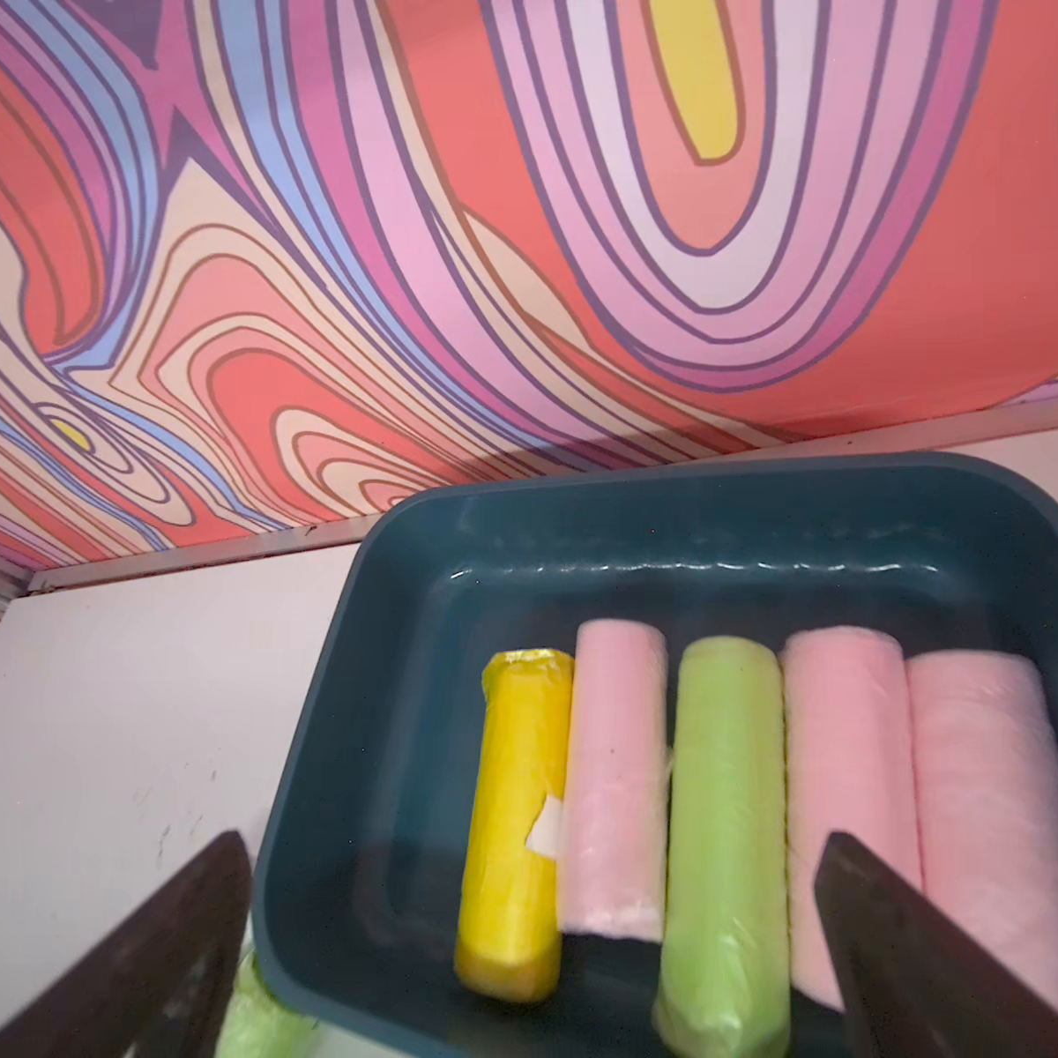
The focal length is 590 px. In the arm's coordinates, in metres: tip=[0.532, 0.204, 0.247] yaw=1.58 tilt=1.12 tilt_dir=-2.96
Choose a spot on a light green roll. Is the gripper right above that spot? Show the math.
Light green roll: at (721, 1008)
Going straight down, the gripper lands at: (684, 940)
Error right in the image ≈ 0.011 m
Error up in the image ≈ -0.020 m
Image right, in the arm's axes = (cos(yaw), sin(yaw)) = (cos(1.58), sin(1.58)) = (-0.009, 1.000)
Image up, in the arm's axes = (-sin(yaw), cos(yaw)) = (-1.000, -0.009)
Move = error right × image right + error up × image up = 0.011 × (-0.009, 1.000) + (-0.020) × (-1.000, -0.009) = (0.020, 0.011) m
New position = tip + move = (0.532, 0.204) + (0.020, 0.011) = (0.552, 0.215) m
Length of the move = √(0.020² + 0.011²) = 0.023 m
Lined up (within 0.02 m)? 0.023 ≥ 0.02, so no
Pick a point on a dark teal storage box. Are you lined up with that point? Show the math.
Dark teal storage box: at (933, 548)
Going straight down, the gripper lands at: (684, 940)
Error right in the image ≈ 0.144 m
Error up in the image ≈ 0.156 m
Image right, in the arm's axes = (cos(yaw), sin(yaw)) = (cos(1.58), sin(1.58)) = (-0.009, 1.000)
Image up, in the arm's axes = (-sin(yaw), cos(yaw)) = (-1.000, -0.009)
Move = error right × image right + error up × image up = 0.144 × (-0.009, 1.000) + 0.156 × (-1.000, -0.009) = (-0.157, 0.143) m
New position = tip + move = (0.532, 0.204) + (-0.157, 0.143) = (0.375, 0.347) m
Length of the move = √((-0.157)² + 0.143²) = 0.212 m
Lined up (within 0.02 m)? 0.212 ≥ 0.02, so no
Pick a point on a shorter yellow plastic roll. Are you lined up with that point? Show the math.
Shorter yellow plastic roll: at (510, 916)
Going straight down, the gripper lands at: (684, 940)
Error right in the image ≈ -0.078 m
Error up in the image ≈ 0.010 m
Image right, in the arm's axes = (cos(yaw), sin(yaw)) = (cos(1.58), sin(1.58)) = (-0.009, 1.000)
Image up, in the arm's axes = (-sin(yaw), cos(yaw)) = (-1.000, -0.009)
Move = error right × image right + error up × image up = -0.078 × (-0.009, 1.000) + 0.010 × (-1.000, -0.009) = (-0.009, -0.078) m
New position = tip + move = (0.532, 0.204) + (-0.009, -0.078) = (0.523, 0.126) m
Length of the move = √((-0.009)² + (-0.078)²) = 0.079 m
Lined up (within 0.02 m)? 0.079 ≥ 0.02, so no
